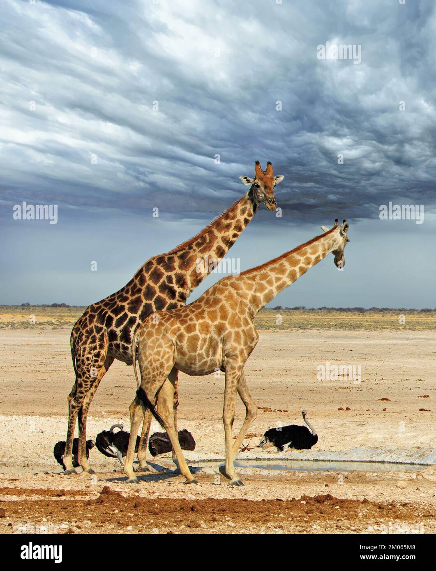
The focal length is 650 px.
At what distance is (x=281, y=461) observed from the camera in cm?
1278

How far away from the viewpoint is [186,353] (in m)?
9.88

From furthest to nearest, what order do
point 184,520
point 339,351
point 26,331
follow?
1. point 26,331
2. point 339,351
3. point 184,520

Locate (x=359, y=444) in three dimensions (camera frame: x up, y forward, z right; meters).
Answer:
(-3.27, 13.44, 2.91)

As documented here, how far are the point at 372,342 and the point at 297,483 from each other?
121ft

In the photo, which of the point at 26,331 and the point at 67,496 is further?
the point at 26,331

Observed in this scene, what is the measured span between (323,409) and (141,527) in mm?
11898

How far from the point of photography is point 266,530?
23.7 feet

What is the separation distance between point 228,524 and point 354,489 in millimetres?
3011

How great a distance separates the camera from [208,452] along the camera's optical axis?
13539mm

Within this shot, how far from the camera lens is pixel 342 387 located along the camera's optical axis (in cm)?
2466

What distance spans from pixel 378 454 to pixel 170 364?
532cm

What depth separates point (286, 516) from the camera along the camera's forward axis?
782cm

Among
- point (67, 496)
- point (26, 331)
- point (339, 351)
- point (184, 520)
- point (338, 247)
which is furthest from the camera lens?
point (26, 331)

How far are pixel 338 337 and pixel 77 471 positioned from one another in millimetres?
41313

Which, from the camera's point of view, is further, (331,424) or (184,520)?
(331,424)

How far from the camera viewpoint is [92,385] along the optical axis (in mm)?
11195

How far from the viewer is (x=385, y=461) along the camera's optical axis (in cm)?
1245

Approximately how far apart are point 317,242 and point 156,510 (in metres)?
5.12

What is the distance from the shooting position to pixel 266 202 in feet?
37.3

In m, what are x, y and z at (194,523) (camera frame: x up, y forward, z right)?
(-2.70, 7.38, -0.26)

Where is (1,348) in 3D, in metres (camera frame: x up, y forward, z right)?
(-3.72, 38.72, -12.86)
